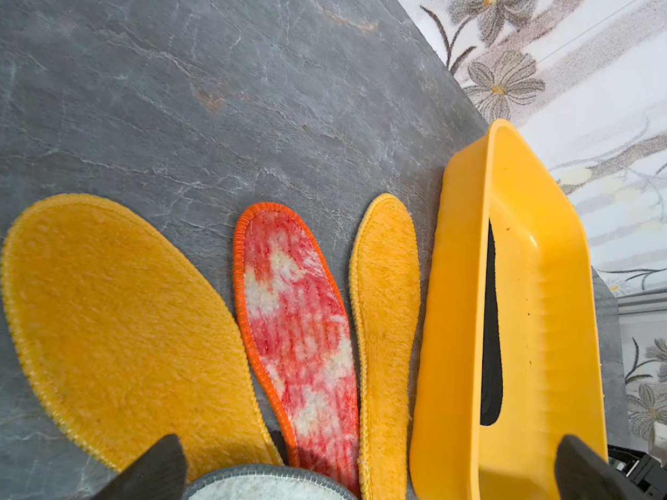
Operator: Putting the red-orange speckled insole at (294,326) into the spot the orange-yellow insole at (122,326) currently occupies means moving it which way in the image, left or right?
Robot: Left
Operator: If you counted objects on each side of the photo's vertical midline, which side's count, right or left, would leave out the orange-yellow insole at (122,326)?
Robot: Right
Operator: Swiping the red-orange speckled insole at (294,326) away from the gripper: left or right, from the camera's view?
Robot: Left
